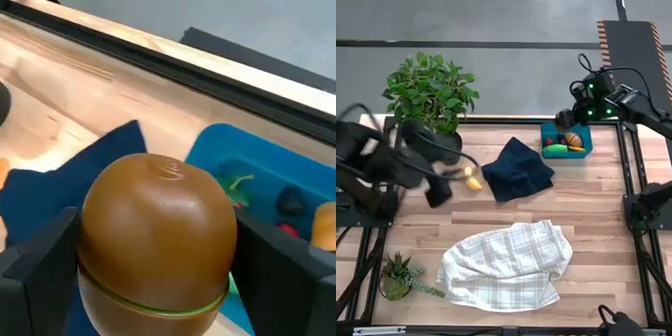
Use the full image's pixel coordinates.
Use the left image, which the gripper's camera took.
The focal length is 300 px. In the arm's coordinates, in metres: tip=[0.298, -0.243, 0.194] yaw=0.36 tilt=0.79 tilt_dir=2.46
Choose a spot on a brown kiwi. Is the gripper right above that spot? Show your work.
Brown kiwi: at (159, 245)
Going straight down, the gripper lands at: (155, 220)
Offset right in the picture ≈ 0.010 m
Offset up in the picture ≈ -0.010 m
Picture right, in the arm's axes = (cos(yaw), sin(yaw)) = (cos(0.36), sin(0.36)) = (0.936, 0.352)
Picture up, in the arm's axes = (-sin(yaw), cos(yaw)) = (-0.352, 0.936)
Move = offset right × picture right + offset up × picture up = 0.010 × (0.936, 0.352) + (-0.010) × (-0.352, 0.936) = (0.013, -0.006) m
Goal = tip + move = (0.298, -0.243) + (0.013, -0.006) = (0.311, -0.249) m
Distance to move = √(0.013² + (-0.006)²) = 0.014 m
Lined up (within 0.02 m)? 0.014 < 0.02, so yes
